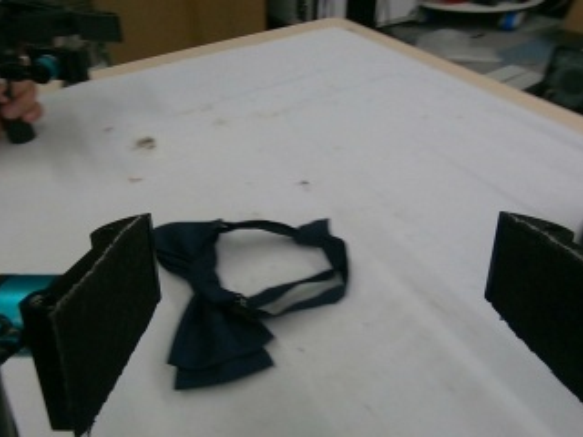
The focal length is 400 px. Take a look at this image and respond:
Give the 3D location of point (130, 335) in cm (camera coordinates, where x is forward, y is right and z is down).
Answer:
(8.1, -3.3, 2.4)

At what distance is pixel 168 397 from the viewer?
187 millimetres

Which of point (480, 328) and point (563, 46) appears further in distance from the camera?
point (563, 46)

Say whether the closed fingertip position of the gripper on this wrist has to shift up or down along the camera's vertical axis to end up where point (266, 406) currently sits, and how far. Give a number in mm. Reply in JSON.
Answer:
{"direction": "down", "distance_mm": 81}

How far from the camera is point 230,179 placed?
31.5cm

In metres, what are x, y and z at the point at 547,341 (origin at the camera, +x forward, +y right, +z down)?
(0.082, 0.052, 0.025)

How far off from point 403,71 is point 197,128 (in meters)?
0.248

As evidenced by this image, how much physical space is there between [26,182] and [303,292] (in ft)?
0.830

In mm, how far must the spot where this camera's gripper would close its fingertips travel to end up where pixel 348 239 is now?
153

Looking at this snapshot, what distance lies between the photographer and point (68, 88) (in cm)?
46.1

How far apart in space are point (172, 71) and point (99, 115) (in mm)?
122

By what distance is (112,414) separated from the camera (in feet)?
0.596

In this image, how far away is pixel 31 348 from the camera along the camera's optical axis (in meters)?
0.059

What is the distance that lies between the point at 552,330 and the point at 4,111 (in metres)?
0.421

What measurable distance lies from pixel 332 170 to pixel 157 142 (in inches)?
6.48

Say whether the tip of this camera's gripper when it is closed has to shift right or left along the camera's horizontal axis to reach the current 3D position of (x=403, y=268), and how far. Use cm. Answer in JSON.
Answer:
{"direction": "right", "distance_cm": 6.2}

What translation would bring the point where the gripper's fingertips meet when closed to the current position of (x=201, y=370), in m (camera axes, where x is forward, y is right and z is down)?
(0.079, -0.050, 0.068)

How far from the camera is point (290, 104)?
16.08 inches

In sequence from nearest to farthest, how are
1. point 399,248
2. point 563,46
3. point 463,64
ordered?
point 399,248 < point 563,46 < point 463,64

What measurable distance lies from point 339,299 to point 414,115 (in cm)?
23.2

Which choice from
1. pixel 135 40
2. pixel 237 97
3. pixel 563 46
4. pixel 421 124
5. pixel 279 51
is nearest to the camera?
pixel 421 124

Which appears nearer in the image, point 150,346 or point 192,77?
point 150,346

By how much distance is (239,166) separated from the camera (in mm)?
327

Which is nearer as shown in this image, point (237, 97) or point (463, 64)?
point (237, 97)

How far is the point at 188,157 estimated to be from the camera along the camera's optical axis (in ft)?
1.117

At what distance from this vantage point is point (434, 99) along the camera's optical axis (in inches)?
16.02

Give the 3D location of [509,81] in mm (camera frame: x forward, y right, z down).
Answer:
(1553, 845, -535)
